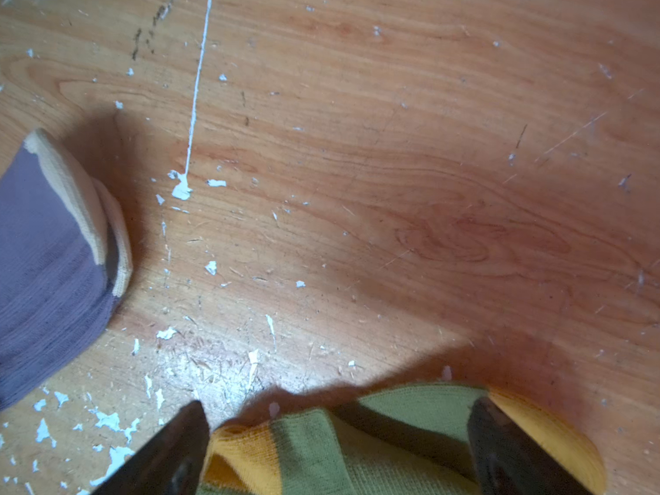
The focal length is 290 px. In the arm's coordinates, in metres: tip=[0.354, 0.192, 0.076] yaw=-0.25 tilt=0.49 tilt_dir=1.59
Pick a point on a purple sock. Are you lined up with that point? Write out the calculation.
Purple sock: at (31, 272)
Where the gripper would land: (352, 349)
Error right in the picture ~ -0.177 m
Error up in the picture ~ 0.038 m
Picture right, in the arm's axes = (cos(yaw), sin(yaw)) = (cos(-0.25), sin(-0.25)) = (0.969, -0.247)
Picture up, in the arm's axes = (-sin(yaw), cos(yaw)) = (0.247, 0.969)
Move = error right * picture right + error up * picture up = -0.177 * (0.969, -0.247) + 0.038 * (0.247, 0.969) = (-0.162, 0.081) m
Target = tip + move = (0.354, 0.192) + (-0.162, 0.081) = (0.192, 0.273) m
Length of the move = sqrt((-0.162)**2 + 0.081**2) = 0.181 m
Lined up (within 0.02 m)? 0.181 >= 0.02, so no
